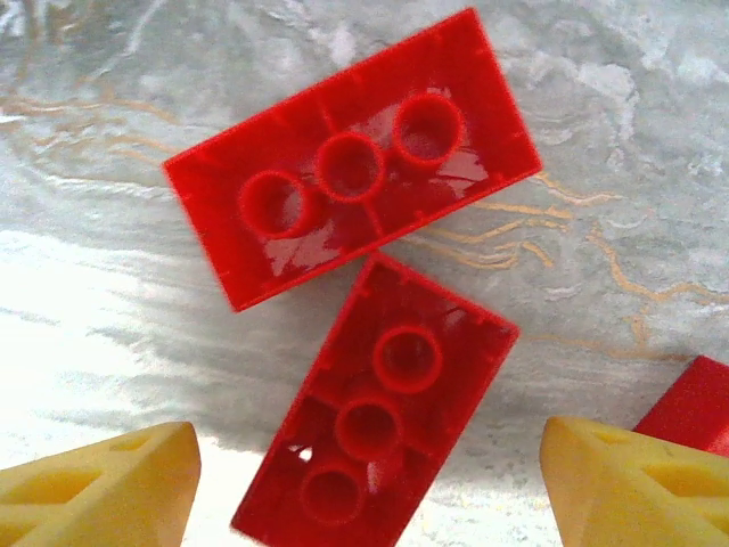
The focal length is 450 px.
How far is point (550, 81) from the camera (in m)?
0.100
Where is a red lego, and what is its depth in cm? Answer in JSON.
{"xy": [408, 361], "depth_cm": 9.6}
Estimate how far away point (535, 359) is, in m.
0.106
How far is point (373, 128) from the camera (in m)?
0.101
